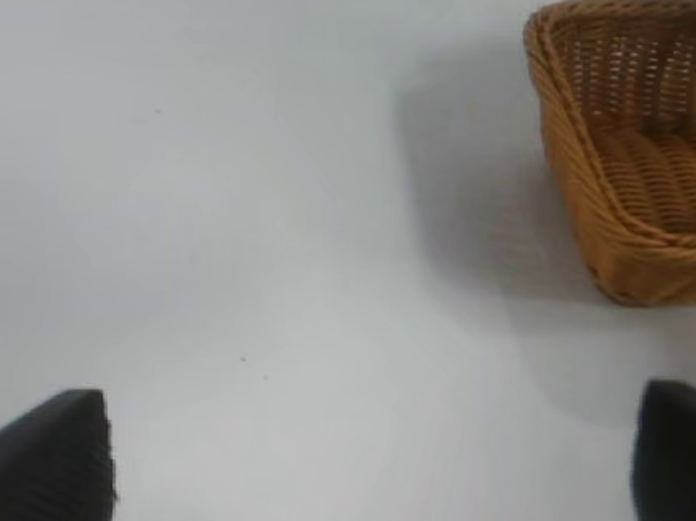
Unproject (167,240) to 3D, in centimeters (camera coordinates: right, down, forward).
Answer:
(-9.9, -1.1, 46.6)

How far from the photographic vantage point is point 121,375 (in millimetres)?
411

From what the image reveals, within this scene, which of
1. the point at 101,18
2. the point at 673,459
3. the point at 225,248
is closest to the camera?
the point at 673,459

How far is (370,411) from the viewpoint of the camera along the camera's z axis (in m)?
0.405

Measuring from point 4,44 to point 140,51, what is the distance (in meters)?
0.086

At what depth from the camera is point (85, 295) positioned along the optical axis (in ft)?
1.442

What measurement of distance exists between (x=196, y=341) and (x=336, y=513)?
114 mm

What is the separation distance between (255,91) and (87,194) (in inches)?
5.10

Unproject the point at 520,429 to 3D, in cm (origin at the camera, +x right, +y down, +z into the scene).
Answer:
(8.3, 8.1, 40.3)

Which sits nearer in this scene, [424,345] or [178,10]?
[424,345]

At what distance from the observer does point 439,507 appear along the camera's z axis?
37.6 centimetres

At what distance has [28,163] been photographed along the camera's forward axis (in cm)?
49.6

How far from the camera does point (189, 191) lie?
19.29 inches

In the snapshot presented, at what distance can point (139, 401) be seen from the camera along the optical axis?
402mm

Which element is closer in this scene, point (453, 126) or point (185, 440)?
point (185, 440)

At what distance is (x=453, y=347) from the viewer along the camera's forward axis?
431mm

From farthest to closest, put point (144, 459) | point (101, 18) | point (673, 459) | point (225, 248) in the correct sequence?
point (101, 18) → point (225, 248) → point (144, 459) → point (673, 459)

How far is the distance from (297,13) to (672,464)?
0.538m

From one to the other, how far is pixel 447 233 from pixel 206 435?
17.8 cm

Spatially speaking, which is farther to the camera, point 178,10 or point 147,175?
point 178,10

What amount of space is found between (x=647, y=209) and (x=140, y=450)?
0.305 meters

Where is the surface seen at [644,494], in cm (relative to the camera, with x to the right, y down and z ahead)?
(4.3, 3.4, 11.9)

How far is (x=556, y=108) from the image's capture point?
433 millimetres
